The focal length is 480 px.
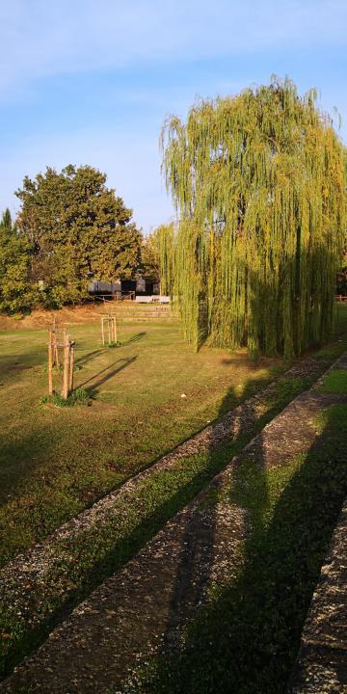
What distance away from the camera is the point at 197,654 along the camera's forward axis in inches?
131

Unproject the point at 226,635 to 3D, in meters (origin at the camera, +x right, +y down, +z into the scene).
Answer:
(0.39, 2.12, 3.51)

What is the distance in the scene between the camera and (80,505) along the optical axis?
20.8 ft

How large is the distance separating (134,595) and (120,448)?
4.53 m

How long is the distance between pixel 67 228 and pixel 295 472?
37.4 metres

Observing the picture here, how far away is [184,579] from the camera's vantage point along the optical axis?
412cm

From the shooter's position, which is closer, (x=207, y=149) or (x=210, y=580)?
(x=210, y=580)

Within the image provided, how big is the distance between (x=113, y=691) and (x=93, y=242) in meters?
39.2

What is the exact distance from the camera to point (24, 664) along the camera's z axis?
3.25m

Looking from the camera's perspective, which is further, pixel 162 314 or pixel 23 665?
pixel 162 314

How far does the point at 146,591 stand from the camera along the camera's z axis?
397cm

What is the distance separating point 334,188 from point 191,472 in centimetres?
1280

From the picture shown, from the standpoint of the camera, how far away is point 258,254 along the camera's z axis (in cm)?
1580

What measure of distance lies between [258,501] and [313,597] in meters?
1.88

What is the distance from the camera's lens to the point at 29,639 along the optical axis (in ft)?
12.7

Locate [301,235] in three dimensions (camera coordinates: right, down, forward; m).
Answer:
(4.09, -3.57, 15.35)

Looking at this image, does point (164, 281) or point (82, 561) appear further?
point (164, 281)

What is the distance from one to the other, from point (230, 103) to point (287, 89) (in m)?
1.96

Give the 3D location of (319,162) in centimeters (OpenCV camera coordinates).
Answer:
(478, -604, 1567)

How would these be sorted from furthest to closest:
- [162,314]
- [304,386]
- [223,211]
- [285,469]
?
[162,314], [223,211], [304,386], [285,469]

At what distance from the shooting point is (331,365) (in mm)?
13625

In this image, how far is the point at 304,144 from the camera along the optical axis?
15.9 m

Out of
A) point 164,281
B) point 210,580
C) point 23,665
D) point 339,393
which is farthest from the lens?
point 164,281
